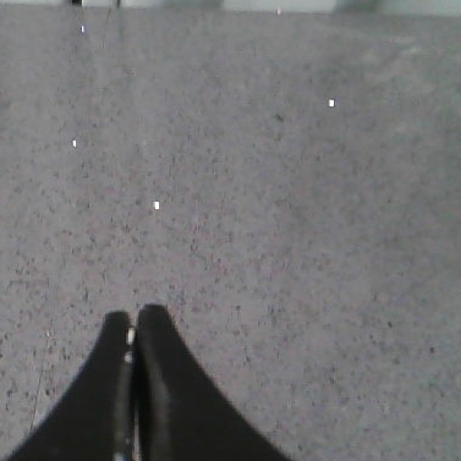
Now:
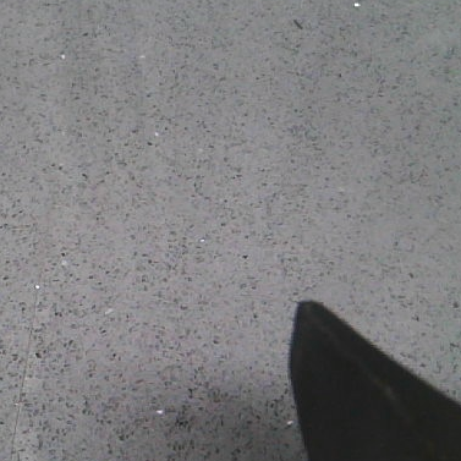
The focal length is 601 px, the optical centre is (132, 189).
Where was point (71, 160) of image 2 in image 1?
[80, 227]
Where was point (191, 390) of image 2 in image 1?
hidden
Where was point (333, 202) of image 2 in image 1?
[316, 262]
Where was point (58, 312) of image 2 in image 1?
[66, 355]
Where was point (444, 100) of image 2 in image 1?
[411, 178]
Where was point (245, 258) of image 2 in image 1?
[238, 309]
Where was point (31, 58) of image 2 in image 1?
[46, 144]
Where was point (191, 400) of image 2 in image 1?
hidden
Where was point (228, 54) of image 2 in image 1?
[219, 141]
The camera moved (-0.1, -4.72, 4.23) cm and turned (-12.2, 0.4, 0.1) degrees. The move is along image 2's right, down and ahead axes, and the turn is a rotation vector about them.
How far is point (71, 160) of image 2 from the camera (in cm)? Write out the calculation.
In image 1: (80, 227)
Lens distortion: small
Corrected for the turn = (80, 227) rotated by (12.2, -0.4, -0.1) degrees = (75, 98)
Disparity in y = 98 - 160 = -62 px
Pixels from centre = 98 - 189 = -91 px
Depth = (focal length × move down - pixels from centre × move ahead) / disparity = (601 × (-4.72) - (-91) × 4.23) / (-62) = (-2836.72 - (-384.93)) / (-62) = -2451.79 / (-62) = 39.5 cm
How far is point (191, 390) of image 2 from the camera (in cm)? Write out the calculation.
In image 1: hidden, so can't triangulate
Depth by eye ≈ 31.4 cm
